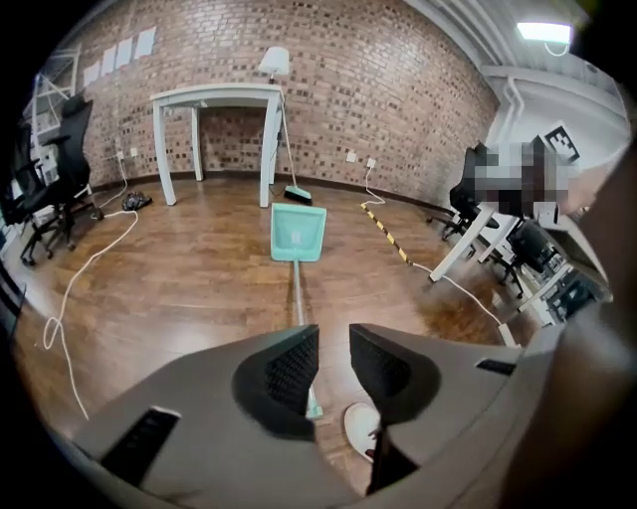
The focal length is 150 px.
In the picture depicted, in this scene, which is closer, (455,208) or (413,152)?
(455,208)

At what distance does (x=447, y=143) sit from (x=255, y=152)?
2.23m

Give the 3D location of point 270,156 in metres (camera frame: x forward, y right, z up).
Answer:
(0.767, -0.314, 0.552)

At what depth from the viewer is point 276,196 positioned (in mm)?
1115

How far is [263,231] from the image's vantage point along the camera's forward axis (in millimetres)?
778

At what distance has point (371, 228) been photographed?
3.549 ft

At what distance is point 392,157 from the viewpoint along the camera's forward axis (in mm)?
1415

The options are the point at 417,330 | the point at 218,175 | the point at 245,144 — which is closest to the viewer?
the point at 417,330

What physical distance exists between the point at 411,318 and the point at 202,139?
1.91 m

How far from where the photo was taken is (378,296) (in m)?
0.62

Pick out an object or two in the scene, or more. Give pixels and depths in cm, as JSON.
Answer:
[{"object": "dustpan", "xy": [297, 232], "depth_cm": 67.2}, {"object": "handle", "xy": [298, 296], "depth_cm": 49.1}]

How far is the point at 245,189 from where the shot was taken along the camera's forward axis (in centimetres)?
110.1

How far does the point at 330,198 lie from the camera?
133.6 centimetres

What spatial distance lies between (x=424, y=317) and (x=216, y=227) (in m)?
1.13

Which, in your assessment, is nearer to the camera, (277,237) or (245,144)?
(277,237)

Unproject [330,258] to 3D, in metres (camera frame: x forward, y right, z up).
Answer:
(0.744, 0.035, -0.040)

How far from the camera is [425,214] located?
5.742 feet

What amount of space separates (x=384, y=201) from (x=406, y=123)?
0.90 metres
